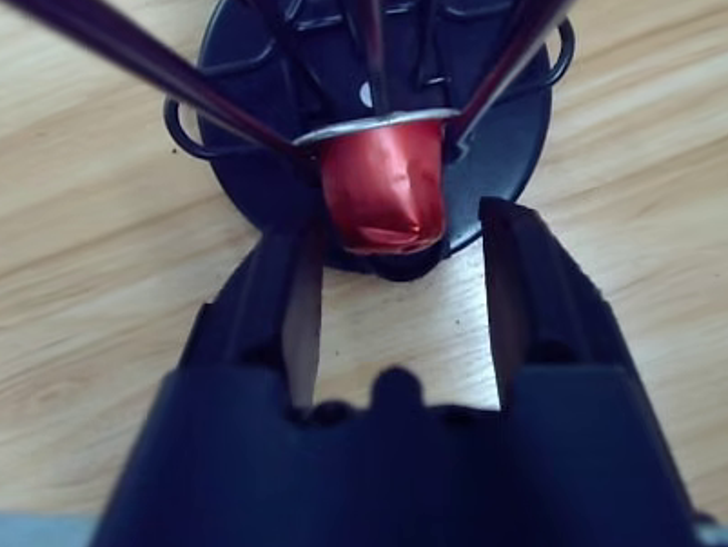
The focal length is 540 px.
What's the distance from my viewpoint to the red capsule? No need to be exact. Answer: 111 mm.
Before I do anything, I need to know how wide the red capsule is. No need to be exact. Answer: 25 mm.
